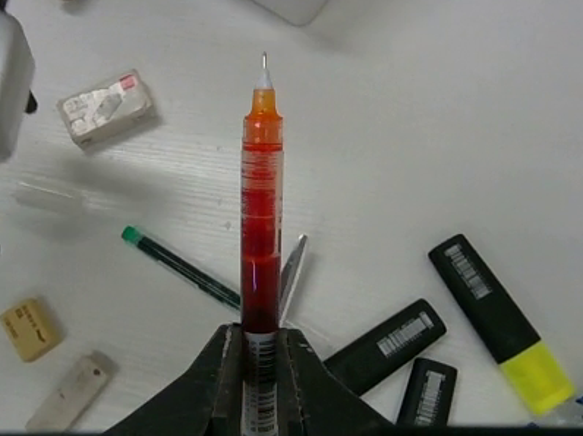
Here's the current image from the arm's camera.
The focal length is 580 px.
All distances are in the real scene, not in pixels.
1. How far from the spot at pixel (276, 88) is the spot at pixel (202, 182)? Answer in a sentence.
I'd say 76 mm.
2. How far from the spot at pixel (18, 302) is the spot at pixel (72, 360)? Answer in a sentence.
I'd say 51 mm.
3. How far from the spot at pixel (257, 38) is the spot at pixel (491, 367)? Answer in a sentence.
I'd say 248 mm.
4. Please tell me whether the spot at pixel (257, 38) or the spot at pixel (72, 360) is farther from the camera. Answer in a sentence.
I'd go with the spot at pixel (257, 38).
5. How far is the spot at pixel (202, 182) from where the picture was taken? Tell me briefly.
About 358 mm.
